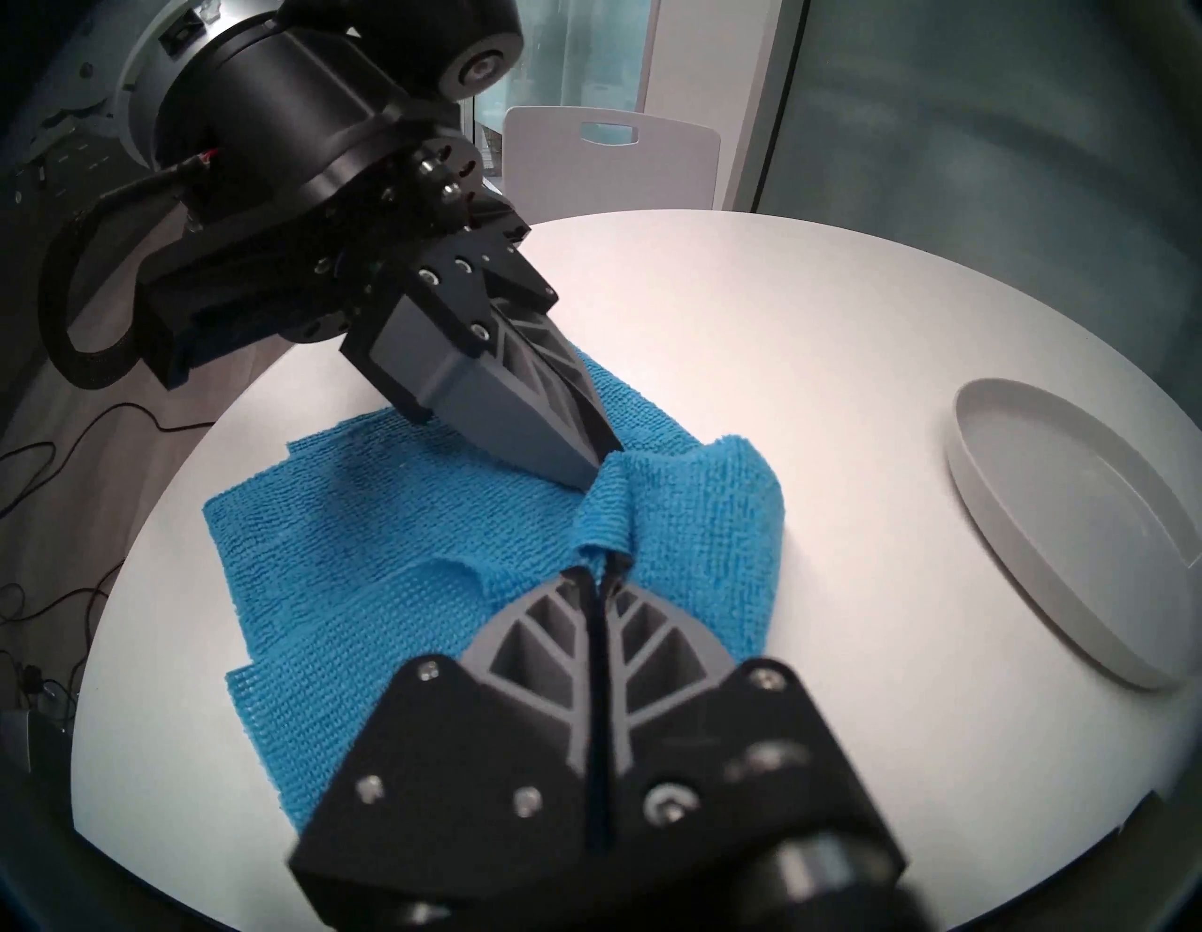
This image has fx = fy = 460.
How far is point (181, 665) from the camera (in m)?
0.093
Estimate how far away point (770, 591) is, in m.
0.109
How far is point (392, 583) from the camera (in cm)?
10.8
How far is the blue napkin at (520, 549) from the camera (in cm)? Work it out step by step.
Physical size ≈ 13.9 cm
Edges: (249, 654), (761, 457)
Apparent size = sqrt((761 - 249)^2 + (654 - 457)^2) = 549 px
Distance from the camera = focal length * physical size / apparent size = 460 * 13.9 / 549 = 11.6 cm
